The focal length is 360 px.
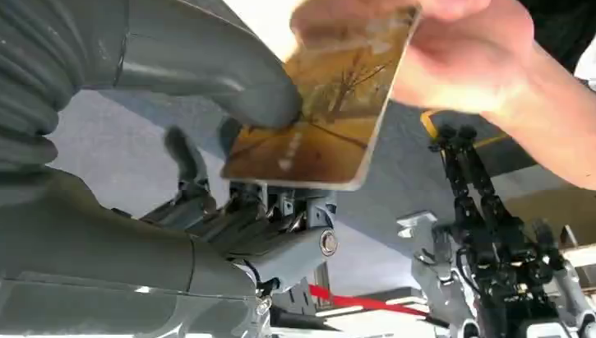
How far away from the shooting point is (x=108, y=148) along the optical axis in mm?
1947

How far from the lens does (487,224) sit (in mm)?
1750

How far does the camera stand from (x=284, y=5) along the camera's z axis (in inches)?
16.11

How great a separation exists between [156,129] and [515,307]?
1.904 m

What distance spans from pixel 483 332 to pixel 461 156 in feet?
2.749

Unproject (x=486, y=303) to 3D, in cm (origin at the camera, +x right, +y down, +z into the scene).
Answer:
(87.6, 62.4, 163.8)

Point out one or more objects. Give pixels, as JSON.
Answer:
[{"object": "gold card", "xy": [323, 114]}]

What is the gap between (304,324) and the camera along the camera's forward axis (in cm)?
111.6

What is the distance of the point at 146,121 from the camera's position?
5.805ft

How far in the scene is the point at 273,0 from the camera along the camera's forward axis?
40.2 cm

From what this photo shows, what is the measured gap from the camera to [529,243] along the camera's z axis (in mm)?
1688

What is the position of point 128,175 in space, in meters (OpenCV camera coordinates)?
(-1.055, 0.040, 2.221)

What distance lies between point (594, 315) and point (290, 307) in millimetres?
1391

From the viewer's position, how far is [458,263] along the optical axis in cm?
171.8
